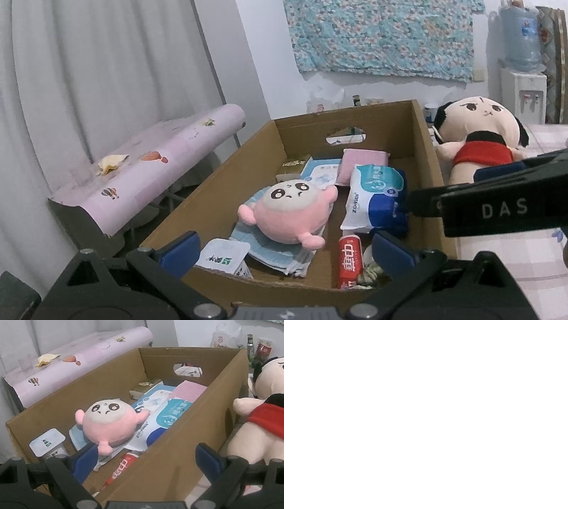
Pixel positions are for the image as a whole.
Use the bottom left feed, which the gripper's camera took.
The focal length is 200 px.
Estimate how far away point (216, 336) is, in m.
1.601
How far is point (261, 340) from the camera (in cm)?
144.9
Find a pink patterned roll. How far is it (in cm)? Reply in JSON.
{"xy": [78, 361], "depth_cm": 83.7}
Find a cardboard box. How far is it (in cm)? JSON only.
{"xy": [177, 450], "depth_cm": 18.4}
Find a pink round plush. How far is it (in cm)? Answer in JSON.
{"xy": [108, 423], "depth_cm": 31.0}
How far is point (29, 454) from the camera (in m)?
0.317
